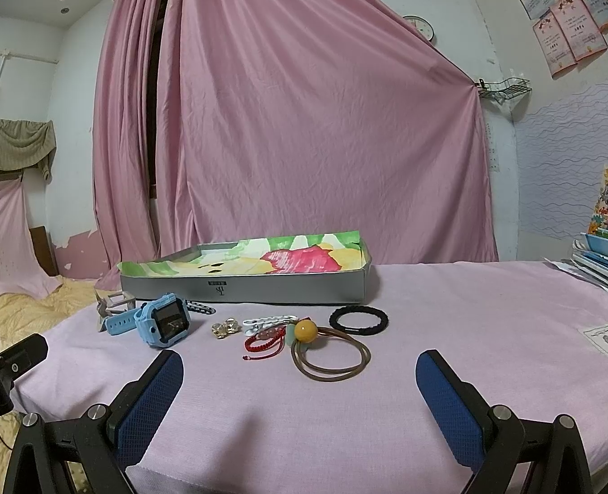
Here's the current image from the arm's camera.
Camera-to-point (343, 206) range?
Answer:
Roughly 1.142 m.
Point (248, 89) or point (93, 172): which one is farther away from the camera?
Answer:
Point (93, 172).
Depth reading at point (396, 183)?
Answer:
Roughly 1.103 m.
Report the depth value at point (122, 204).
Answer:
Roughly 1.462 m.
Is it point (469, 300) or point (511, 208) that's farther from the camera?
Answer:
Point (511, 208).
